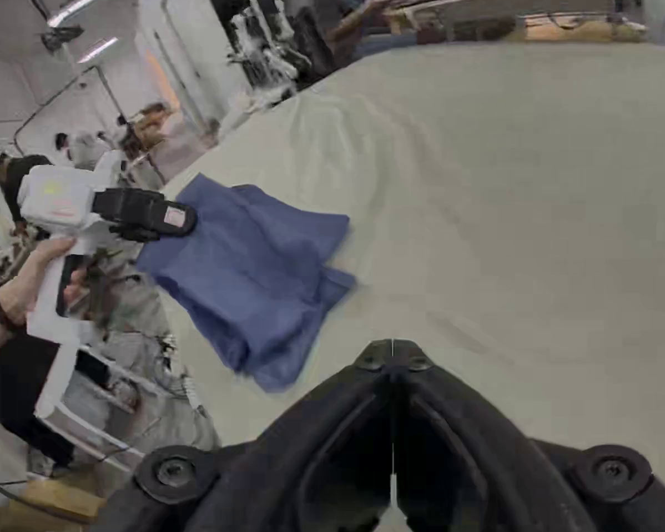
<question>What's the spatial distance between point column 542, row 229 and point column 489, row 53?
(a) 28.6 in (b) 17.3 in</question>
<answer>(a) 28.6 in</answer>
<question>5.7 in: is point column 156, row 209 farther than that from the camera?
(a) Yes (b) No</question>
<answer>(a) Yes</answer>
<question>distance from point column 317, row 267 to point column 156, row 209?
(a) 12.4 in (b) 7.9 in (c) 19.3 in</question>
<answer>(b) 7.9 in</answer>
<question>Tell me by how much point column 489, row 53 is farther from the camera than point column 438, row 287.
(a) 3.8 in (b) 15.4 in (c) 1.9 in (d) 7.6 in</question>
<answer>(b) 15.4 in</answer>
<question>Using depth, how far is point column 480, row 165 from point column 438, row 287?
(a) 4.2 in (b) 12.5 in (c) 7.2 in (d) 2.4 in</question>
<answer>(c) 7.2 in</answer>
